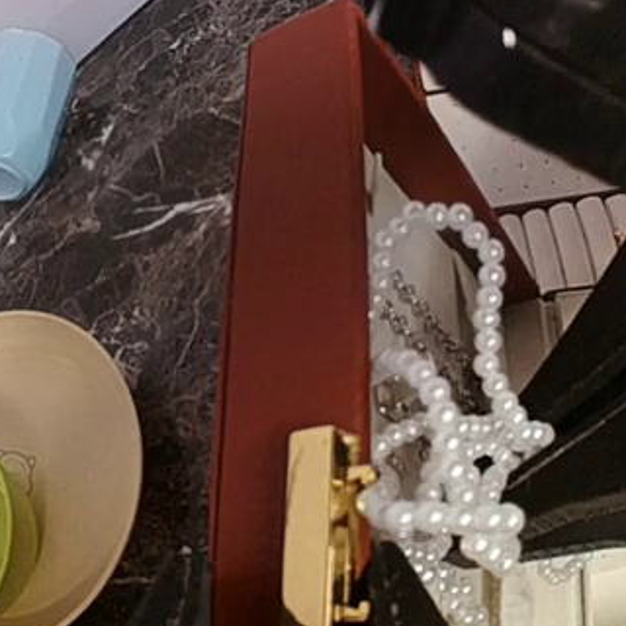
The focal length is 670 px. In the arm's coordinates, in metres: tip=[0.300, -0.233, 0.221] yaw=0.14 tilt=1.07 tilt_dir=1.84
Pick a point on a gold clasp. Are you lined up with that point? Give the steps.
Gold clasp: at (327, 476)
Spot straight below the gripper: (285, 575)
Offset right in the picture ~ 0.010 m
Offset up in the picture ~ 0.011 m
Picture right, in the arm's axes = (cos(yaw), sin(yaw)) = (cos(0.14), sin(0.14)) = (0.990, 0.140)
Picture up, in the arm's axes = (-sin(yaw), cos(yaw)) = (-0.140, 0.990)
Move = offset right * picture right + offset up * picture up = 0.010 * (0.990, 0.140) + 0.011 * (-0.140, 0.990) = (0.008, 0.012) m
Goal = tip + move = (0.300, -0.233) + (0.008, 0.012) = (0.308, -0.221) m
Length of the move = sqrt(0.008**2 + 0.012**2) = 0.014 m
Lined up (within 0.02 m)? 0.014 < 0.02, so yes
